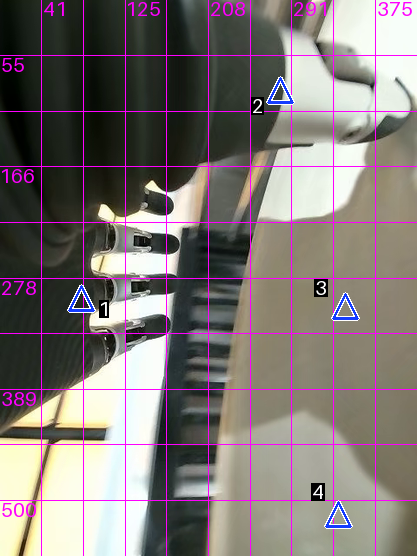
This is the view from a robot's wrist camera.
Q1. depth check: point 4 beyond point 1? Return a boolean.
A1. true

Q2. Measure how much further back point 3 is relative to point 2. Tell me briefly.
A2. Around 6.6 cm, I think.

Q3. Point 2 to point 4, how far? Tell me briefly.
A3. About 15.4 cm.

